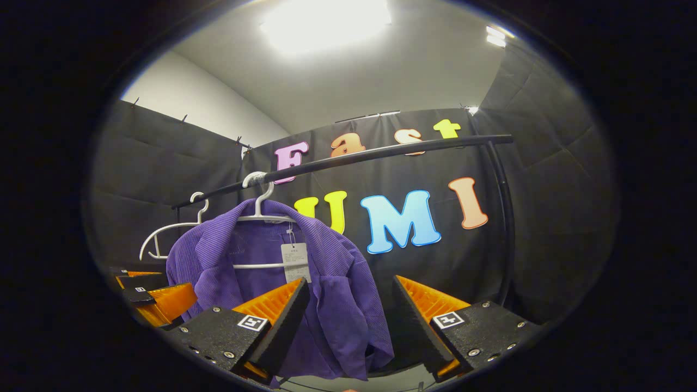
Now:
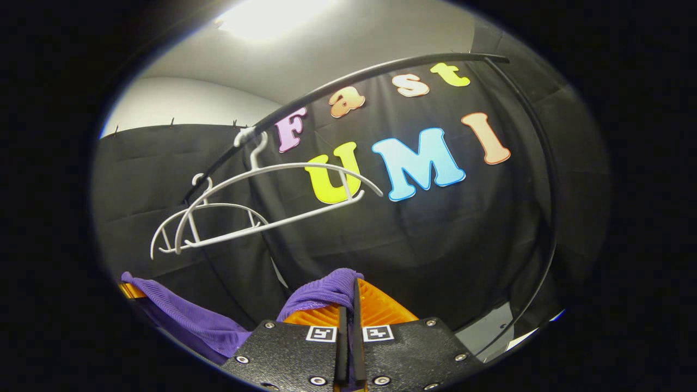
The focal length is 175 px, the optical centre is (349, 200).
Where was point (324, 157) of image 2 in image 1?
[315, 199]
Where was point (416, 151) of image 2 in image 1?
[400, 211]
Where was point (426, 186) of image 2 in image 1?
[402, 244]
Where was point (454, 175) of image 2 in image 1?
[430, 236]
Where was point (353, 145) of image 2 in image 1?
[344, 194]
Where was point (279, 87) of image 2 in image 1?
[288, 114]
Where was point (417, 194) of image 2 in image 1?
[393, 250]
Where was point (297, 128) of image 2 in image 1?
[295, 164]
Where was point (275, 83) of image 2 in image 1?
[286, 109]
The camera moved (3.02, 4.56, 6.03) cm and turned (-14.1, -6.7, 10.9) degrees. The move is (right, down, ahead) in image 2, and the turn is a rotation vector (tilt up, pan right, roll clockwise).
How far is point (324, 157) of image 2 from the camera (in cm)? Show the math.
In image 1: (315, 199)
Lens distortion: too large to triangulate
Estimated depth ≈ 89.9 cm
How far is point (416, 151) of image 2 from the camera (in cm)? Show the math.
In image 1: (400, 211)
Lens distortion: too large to triangulate
Estimated depth ≈ 68.4 cm
